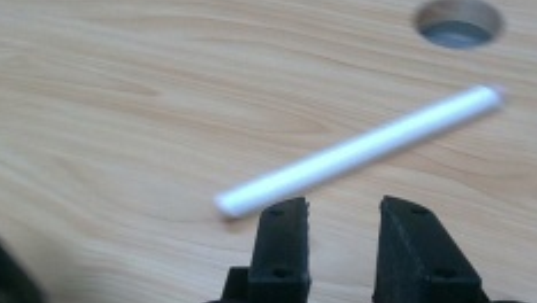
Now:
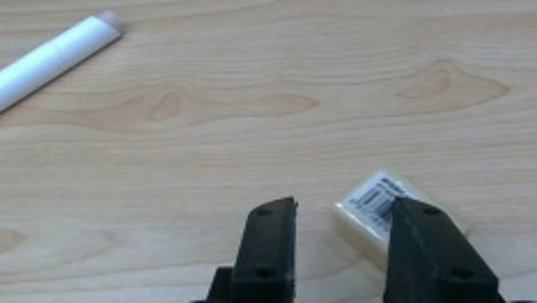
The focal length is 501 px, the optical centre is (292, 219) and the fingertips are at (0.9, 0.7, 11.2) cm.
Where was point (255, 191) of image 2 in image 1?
out of view
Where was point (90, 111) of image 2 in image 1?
[476, 174]
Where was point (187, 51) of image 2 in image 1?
out of view
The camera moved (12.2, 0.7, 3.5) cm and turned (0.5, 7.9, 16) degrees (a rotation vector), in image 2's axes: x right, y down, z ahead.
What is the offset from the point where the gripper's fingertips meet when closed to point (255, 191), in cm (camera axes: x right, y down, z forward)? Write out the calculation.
In image 1: out of view, so can't triangulate
Estimated depth ≈ 16.4 cm
Right of the camera = (x - centre x) * depth / focal length = (255 - 292) * 16.4 / 501 = -1.2 cm
Down from the camera = (y - centre y) * depth / focal length = (191 - 219) * 16.4 / 501 = -0.9 cm
From the fingertips = (right, down, depth) - fingertips = (-1.2, -0.9, 16.4) - (0.9, 0.7, 11.2) = (-2.1, -1.6, 5.2) cm
Between the fingers? no
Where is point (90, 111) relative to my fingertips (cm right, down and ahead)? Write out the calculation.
In image 1: (476, 174)
Lens distortion: small
Without the rotation = (476, 174) rotated by (-0.5, -7.9, -16) degrees = (384, 142)
Parallax in x = 384 - 90 = 294 px
Pixels from centre = 384 - 292 = 92 px
Depth = (focal length * move right - pixels from centre * move ahead) / parallax = (501 * 12.2 - 92 * 3.5) / 294 = (6112.2 - 322) / 294 = 5790.2 / 294 = 19.7 cm
Right of the camera = (x - centre x) * depth / focal length = (90 - 292) * 19.7 / 501 = -7.9 cm
Down from the camera = (y - centre y) * depth / focal length = (111 - 219) * 19.7 / 501 = -4.2 cm
From the fingertips = (right, down, depth) - fingertips = (-7.9, -4.2, 19.7) - (0.9, 0.7, 11.2) = (-8.8, -4.9, 8.5) cm
Between the fingers? no
